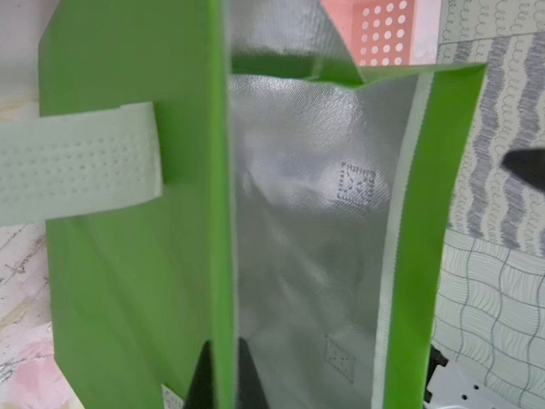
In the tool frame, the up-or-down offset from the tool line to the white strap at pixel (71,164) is 5.3 centimeters up.
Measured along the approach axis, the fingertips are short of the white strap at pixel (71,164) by 1.1 centimeters.
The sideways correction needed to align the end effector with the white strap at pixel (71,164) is 3.8 centimeters to the left.
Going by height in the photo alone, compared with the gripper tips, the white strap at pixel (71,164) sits higher.
